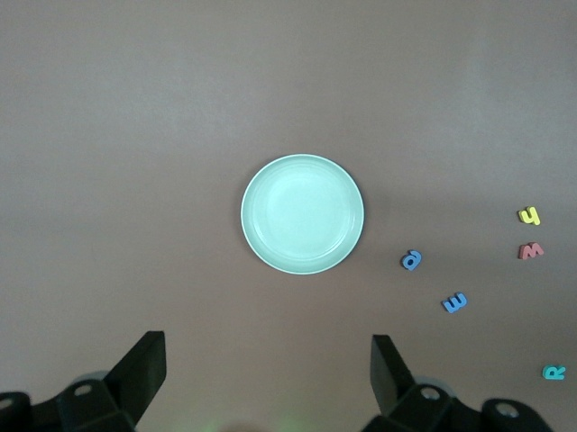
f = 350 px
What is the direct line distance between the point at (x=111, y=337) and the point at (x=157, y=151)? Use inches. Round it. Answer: 14
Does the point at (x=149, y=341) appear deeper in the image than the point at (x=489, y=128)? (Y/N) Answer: N.
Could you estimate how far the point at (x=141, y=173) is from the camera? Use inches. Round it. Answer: 23
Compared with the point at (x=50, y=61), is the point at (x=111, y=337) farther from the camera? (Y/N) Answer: Y.
